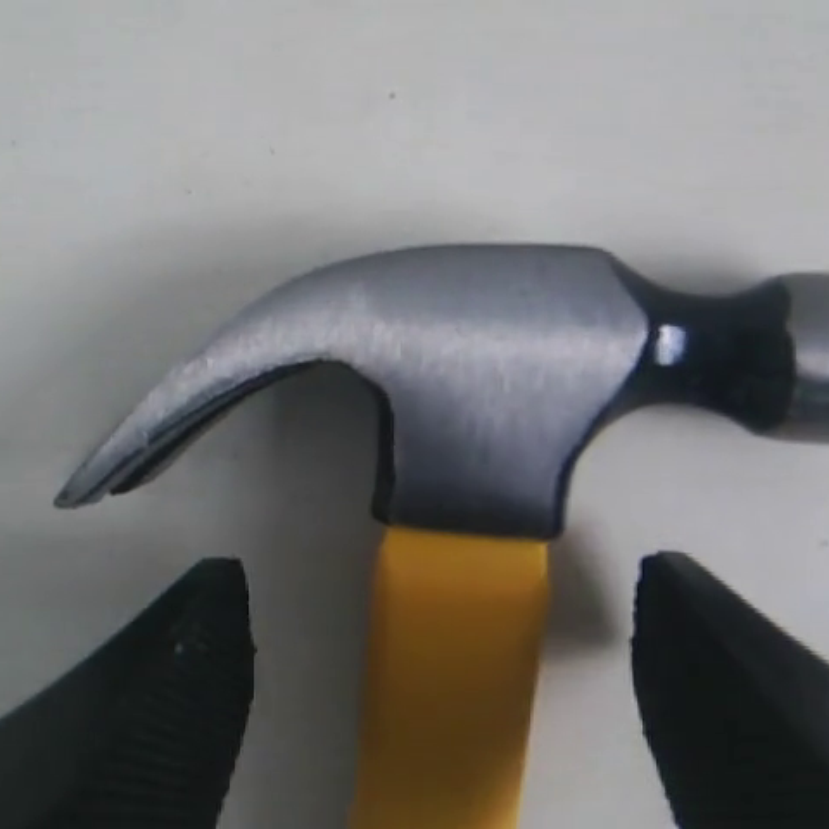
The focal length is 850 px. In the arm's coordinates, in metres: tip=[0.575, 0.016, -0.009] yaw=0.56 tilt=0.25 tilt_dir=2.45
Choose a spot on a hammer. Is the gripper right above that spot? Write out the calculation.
Hammer: pixel (489, 373)
Where the gripper would land: (446, 621)
Gap right in the image: about 0.005 m
Gap up in the image: about 0.036 m
Image right, in the arm's axes = (cos(yaw), sin(yaw)) = (cos(0.56), sin(0.56)) = (0.847, 0.531)
Image up, in the arm's axes = (-sin(yaw), cos(yaw)) = (-0.531, 0.847)
Move = gap right * image right + gap up * image up = 0.005 * (0.847, 0.531) + 0.036 * (-0.531, 0.847) = (-0.015, 0.033) m
Target = tip + move = (0.575, 0.016) + (-0.015, 0.033) = (0.560, 0.049) m
Length of the move = sqrt((-0.015)^2 + 0.033^2) = 0.036 m
Lined up (within 0.02 m)? 0.036 >= 0.02, so no
